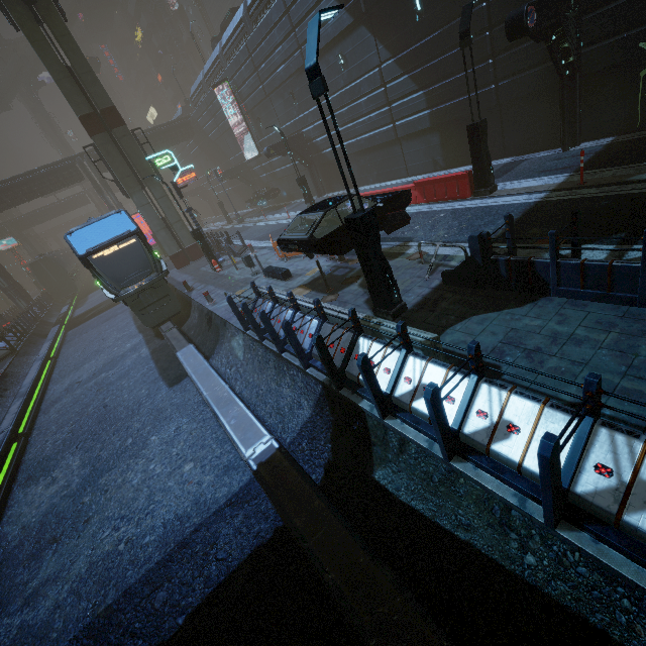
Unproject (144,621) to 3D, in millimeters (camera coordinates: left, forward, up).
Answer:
(2810, 5094, -4704)

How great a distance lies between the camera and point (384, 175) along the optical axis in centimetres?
2166

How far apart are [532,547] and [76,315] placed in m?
38.3

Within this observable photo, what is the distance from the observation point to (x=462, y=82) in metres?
14.8

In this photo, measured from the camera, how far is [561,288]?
587 centimetres

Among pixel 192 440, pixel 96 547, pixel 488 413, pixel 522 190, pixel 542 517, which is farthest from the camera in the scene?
pixel 522 190

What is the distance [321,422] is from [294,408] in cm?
104

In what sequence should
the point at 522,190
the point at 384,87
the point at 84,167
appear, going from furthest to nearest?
the point at 84,167, the point at 384,87, the point at 522,190

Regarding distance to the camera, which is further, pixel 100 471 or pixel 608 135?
pixel 608 135

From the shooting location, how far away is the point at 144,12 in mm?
53688

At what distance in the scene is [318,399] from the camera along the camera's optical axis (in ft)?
22.3

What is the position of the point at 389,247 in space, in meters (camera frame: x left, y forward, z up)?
(-2.33, 11.41, 2.66)

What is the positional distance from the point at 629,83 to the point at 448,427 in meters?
14.9

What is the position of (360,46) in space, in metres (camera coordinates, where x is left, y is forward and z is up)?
(-2.08, 17.78, 15.20)

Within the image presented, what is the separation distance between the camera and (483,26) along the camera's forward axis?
1308cm

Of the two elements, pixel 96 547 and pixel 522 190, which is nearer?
pixel 96 547

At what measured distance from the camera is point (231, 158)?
37.1 meters

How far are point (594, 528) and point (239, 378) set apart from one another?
8.47 m

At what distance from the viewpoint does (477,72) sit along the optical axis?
556 inches

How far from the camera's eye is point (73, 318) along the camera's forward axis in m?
30.5

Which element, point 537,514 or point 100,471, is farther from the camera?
point 100,471

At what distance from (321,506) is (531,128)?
55.9ft

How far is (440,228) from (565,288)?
5.86 metres
